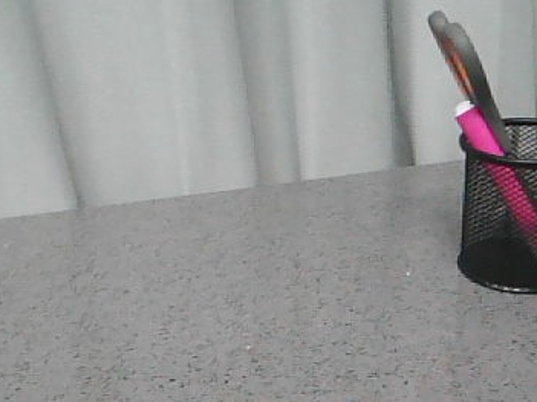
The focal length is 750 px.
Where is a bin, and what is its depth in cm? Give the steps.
Location: (528, 202)
Endpoints: (528, 292), (530, 118)
Size in pixels = sqrt((530 - 528)^2 + (292 - 118)^2) = 174 px
Actual size: about 12.2 cm
Distance from the camera = focal length * actual size / size in pixels = 750 * 12.2 / 174 = 52.6 cm
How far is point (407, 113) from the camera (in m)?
0.718
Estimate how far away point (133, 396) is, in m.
0.420
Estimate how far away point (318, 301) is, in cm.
50.5
